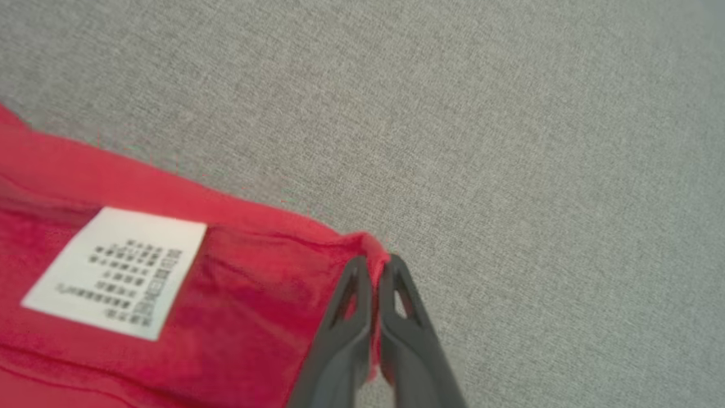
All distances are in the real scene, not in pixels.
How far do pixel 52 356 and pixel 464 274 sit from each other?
174mm

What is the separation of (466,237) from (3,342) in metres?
0.194

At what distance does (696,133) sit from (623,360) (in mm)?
161

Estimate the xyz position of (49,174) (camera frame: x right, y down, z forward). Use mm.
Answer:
(-112, -11, 142)

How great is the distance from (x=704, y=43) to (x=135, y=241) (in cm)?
38.7

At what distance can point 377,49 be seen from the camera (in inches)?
7.77

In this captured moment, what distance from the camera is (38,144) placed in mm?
143

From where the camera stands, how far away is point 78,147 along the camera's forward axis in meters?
0.147

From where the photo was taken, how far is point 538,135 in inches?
8.66

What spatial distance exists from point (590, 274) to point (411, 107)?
132mm

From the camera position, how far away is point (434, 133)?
20.0 centimetres

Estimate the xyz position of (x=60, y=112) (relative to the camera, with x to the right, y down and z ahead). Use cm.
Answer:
(-11.6, -3.5, 15.4)

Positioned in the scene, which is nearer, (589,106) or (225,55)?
(225,55)

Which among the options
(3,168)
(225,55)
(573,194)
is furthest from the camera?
(573,194)

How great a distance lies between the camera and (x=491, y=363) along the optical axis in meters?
0.192

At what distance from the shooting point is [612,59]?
25.0cm

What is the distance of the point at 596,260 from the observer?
0.721 ft

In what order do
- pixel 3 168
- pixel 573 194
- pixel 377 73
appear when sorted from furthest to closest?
pixel 573 194, pixel 377 73, pixel 3 168

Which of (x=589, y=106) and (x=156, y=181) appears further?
(x=589, y=106)

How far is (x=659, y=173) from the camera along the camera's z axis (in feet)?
0.809

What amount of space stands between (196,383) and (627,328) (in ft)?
0.733

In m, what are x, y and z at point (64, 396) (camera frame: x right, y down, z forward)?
(-0.109, 0.070, 0.138)
